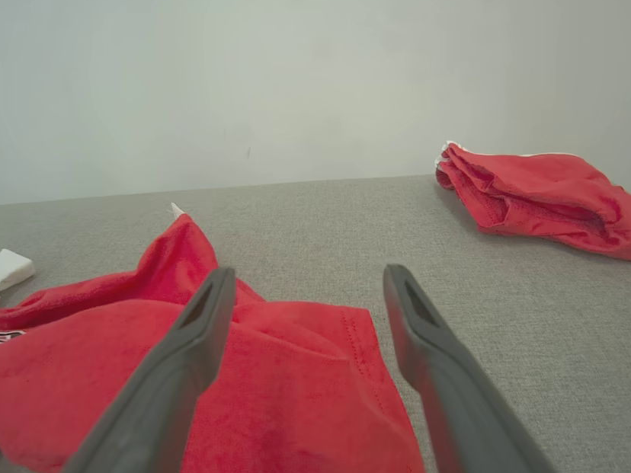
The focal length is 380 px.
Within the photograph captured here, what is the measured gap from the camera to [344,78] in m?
0.56

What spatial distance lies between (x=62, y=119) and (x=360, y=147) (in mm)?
489

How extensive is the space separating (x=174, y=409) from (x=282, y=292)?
0.20 m

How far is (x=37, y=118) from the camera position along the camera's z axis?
628 mm

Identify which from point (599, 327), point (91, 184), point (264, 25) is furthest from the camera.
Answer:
point (91, 184)

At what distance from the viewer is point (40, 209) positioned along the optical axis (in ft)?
1.49

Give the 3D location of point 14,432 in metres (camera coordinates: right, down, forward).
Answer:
(-0.130, 0.084, 0.151)

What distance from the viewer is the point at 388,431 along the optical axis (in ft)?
0.51

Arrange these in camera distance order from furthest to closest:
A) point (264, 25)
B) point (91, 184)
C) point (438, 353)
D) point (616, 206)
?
point (91, 184) > point (264, 25) > point (616, 206) > point (438, 353)

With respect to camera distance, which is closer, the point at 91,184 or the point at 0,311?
the point at 0,311

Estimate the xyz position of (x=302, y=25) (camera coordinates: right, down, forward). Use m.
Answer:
(-0.018, -0.294, 0.540)

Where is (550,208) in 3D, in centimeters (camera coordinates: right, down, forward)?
(18.3, -2.2, 28.4)

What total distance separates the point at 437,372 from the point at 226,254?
0.857 feet

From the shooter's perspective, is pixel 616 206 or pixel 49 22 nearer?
pixel 616 206

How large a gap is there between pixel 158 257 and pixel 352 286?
136 millimetres

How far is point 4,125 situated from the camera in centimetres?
63.7

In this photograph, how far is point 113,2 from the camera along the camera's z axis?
0.55 meters

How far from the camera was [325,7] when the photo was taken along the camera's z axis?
0.53 meters

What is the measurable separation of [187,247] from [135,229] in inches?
5.34

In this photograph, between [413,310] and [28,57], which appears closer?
[413,310]

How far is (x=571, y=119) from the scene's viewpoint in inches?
22.08

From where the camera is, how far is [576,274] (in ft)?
0.85

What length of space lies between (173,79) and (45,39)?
0.20m
